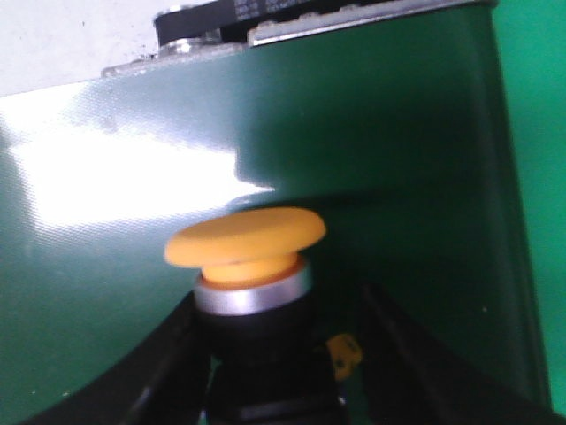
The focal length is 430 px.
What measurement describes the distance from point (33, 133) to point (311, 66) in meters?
0.094

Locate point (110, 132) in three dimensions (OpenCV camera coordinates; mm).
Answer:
(-56, -23, 144)

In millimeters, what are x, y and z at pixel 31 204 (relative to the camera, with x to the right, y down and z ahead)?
(-83, 1, 146)

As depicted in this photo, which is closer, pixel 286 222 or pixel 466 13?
pixel 286 222

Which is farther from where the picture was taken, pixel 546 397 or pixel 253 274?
pixel 546 397

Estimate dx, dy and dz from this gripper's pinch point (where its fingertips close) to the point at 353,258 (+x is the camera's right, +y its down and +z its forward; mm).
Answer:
(21, -13, 26)

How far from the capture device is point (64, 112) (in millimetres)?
144

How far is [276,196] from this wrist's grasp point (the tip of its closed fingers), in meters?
0.043

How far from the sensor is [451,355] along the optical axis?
0.085 meters

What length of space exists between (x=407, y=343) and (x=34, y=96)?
0.447ft

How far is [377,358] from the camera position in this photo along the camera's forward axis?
79 millimetres

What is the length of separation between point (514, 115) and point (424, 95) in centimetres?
3.6

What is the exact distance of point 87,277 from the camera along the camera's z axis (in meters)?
0.148

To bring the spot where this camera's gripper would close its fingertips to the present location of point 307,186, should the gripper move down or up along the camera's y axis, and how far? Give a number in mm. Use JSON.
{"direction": "up", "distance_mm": 37}

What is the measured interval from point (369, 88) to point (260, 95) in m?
0.035

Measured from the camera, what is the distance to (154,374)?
7.7cm

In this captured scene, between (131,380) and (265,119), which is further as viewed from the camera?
(265,119)

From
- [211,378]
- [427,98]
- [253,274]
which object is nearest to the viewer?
[211,378]

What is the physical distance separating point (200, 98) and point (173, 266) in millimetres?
56

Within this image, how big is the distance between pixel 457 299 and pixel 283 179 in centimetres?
6.9

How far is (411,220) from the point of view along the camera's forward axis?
0.462 feet

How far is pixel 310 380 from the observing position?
0.097 meters

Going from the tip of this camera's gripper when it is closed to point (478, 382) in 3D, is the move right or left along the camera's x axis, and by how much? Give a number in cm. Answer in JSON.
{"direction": "right", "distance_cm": 3.1}

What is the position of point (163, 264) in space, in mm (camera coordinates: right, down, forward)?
(-39, 21, 146)

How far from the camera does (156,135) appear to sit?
0.470ft

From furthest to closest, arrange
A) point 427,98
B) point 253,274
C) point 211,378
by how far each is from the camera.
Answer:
point 427,98 → point 253,274 → point 211,378

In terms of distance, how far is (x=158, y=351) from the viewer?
8.6 cm
